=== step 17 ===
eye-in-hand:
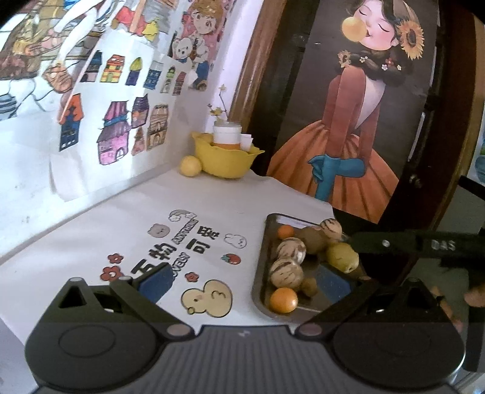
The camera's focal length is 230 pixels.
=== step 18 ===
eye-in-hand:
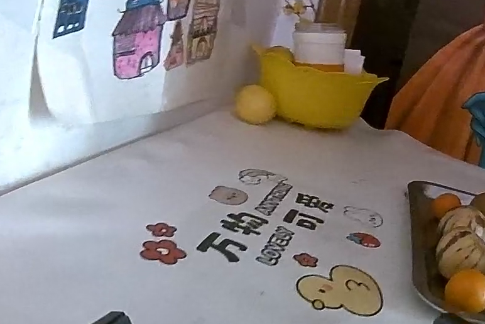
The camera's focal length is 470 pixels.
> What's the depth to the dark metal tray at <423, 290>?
The dark metal tray at <423, 290> sits about 32cm away.
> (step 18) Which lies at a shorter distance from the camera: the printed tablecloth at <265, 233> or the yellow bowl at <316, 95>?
the printed tablecloth
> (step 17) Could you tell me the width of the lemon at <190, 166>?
6cm
